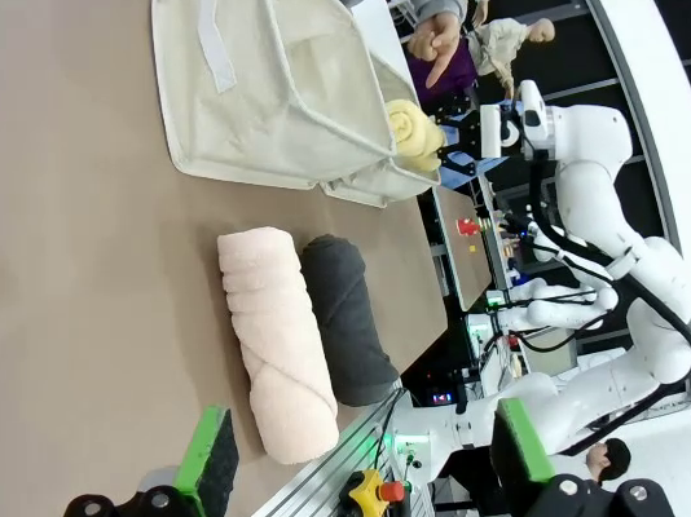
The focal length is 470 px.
Is distance camera to the table at x=62, y=291 smaller than 20 centimeters? True or false? False.
Depth to the pink-cream towel at x=274, y=341, please. 40 centimeters.
As seen in the photo, which lies farther from the camera: point x=412, y=239 or point x=307, y=79? Point x=412, y=239.
Which is closer to the camera if you compare point x=549, y=3 and point x=158, y=44? Point x=158, y=44.
